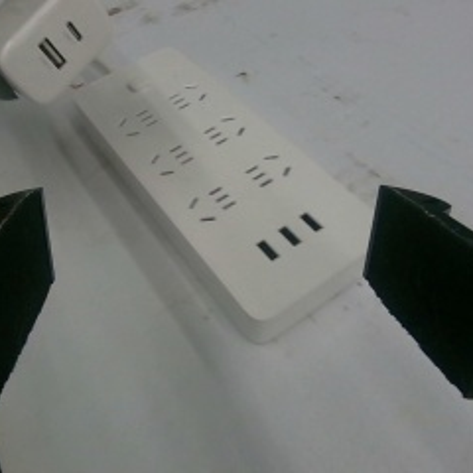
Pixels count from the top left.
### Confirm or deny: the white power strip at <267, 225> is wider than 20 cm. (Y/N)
N.

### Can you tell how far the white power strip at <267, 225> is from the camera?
21.9 cm.

